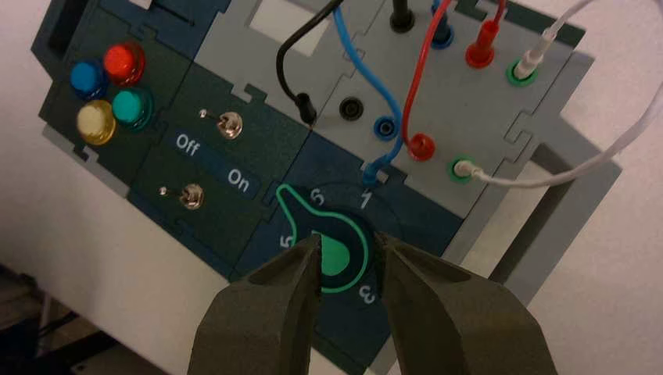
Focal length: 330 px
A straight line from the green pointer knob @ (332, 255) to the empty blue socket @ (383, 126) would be 7.6 cm long.
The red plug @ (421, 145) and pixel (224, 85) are 13.1 cm apart.
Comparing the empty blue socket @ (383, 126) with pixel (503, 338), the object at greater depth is the empty blue socket @ (383, 126).
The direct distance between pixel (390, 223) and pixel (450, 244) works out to 3.3 cm.
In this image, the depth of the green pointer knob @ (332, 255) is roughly 17.1 cm.
